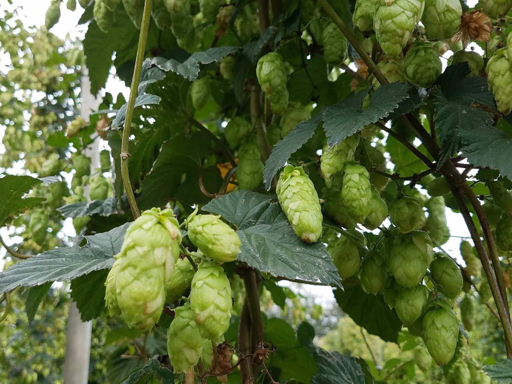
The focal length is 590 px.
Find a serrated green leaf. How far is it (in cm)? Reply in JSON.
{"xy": [61, 263], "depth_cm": 31.8}
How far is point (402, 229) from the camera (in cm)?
35.1
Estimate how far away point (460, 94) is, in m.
0.332
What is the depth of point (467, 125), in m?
0.311
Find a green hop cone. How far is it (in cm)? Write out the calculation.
Position in the image: (144, 268)
Endpoints: (127, 324), (160, 209)
Apparent size = sqrt((160 - 127)^2 + (324 - 209)^2) = 120 px
True size ≈ 4.5 cm
Depth = focal length * true size / apparent size = 590 * 4.5 / 120 = 22.1 cm
